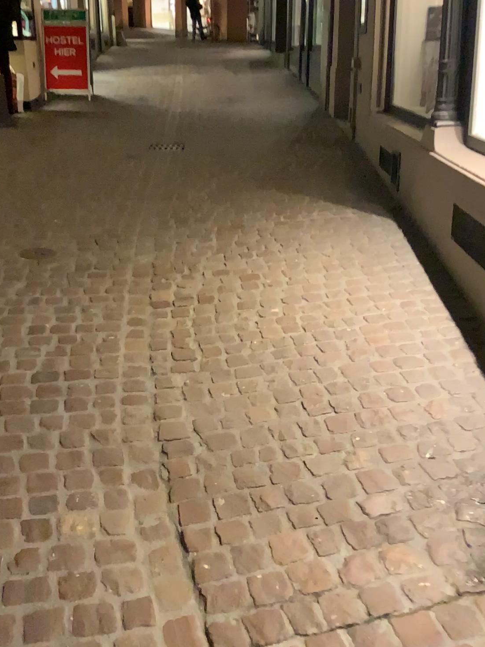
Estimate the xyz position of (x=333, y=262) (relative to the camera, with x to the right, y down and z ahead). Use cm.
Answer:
(48, -32, 367)

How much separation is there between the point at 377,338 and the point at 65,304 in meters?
1.40

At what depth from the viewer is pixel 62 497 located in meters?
2.00

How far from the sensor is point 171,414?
242 cm

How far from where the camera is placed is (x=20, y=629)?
5.19 ft

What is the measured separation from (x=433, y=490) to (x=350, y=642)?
57 cm

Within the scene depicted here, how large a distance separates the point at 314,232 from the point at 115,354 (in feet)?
5.82

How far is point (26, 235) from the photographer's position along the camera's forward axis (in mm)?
4089

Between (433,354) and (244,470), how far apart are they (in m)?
0.98

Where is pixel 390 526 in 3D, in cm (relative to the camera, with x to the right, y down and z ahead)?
(39, 54, 190)

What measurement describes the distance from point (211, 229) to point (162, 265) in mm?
661

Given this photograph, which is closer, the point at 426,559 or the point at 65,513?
the point at 426,559

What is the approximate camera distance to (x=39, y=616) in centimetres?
162

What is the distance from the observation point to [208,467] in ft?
7.06

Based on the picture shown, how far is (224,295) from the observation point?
3.33 m

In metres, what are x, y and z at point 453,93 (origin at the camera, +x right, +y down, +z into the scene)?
(1.11, -1.21, 3.67)

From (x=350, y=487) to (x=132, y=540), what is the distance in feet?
2.08

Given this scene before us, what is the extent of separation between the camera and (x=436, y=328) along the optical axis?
9.60 feet

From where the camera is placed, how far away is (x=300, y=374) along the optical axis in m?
2.63

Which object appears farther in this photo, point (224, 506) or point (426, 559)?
point (224, 506)
